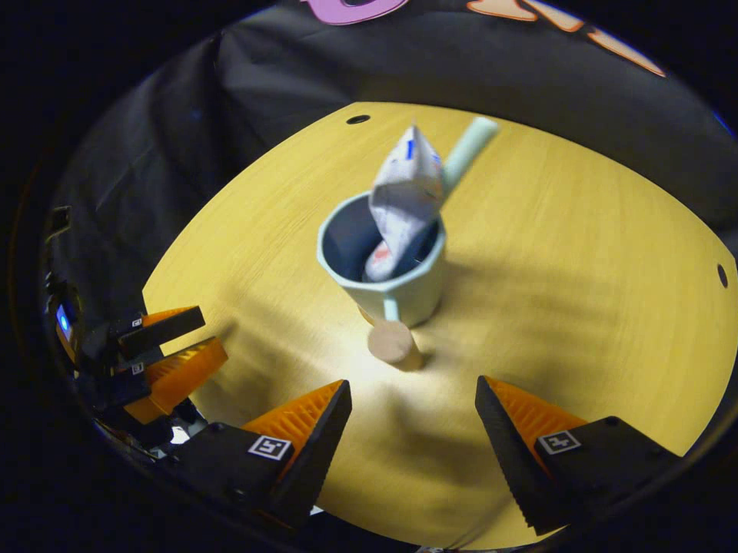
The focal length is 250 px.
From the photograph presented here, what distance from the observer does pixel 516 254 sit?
223 mm

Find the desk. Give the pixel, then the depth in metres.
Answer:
(573, 253), 0.203 metres

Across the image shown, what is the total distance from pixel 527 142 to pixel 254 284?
0.494 metres

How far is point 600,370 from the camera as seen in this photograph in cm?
14.1

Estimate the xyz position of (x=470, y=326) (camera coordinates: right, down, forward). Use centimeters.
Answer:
(9.0, 5.2, 20.6)

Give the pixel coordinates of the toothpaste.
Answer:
(403, 195)

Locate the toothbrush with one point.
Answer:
(468, 149)

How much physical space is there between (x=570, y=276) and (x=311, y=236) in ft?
1.006

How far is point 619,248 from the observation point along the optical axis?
183 mm

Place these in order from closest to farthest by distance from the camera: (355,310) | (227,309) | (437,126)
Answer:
(355,310), (227,309), (437,126)

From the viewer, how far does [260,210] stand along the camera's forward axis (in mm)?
364

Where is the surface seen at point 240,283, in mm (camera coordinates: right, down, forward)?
(-178, 10, 307)

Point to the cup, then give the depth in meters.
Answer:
[360,287], 0.134 meters

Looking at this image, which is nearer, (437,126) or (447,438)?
(447,438)

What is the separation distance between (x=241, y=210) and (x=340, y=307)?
28.9cm

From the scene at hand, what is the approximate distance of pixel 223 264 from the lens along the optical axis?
335 millimetres

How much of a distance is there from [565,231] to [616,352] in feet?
0.556

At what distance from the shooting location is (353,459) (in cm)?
17.5

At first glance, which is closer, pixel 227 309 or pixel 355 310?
pixel 355 310

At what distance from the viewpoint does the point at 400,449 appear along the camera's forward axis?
0.559 ft

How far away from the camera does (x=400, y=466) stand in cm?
16.1
